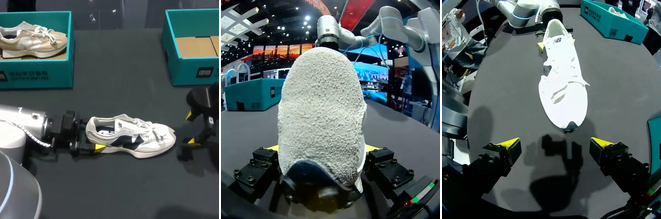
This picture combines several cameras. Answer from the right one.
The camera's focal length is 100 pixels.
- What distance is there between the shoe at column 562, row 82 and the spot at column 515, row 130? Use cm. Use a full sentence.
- The distance from the shoe at column 562, row 82 to the spot at column 515, row 130 is 16.4 cm.
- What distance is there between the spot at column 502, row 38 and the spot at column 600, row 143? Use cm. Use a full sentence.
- The distance from the spot at column 502, row 38 to the spot at column 600, row 143 is 63.5 cm.
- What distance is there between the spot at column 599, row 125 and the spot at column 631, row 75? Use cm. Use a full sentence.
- The distance from the spot at column 599, row 125 to the spot at column 631, row 75 is 23.4 cm.
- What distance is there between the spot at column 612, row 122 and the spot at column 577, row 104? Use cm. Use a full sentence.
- The distance from the spot at column 612, row 122 to the spot at column 577, row 104 is 12.3 cm.
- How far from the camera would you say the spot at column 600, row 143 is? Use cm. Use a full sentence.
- The spot at column 600, row 143 lies at roughly 9.2 cm from the camera.
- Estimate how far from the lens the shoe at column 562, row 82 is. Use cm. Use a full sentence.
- From where the picture was taken, the shoe at column 562, row 82 is about 17.5 cm away.
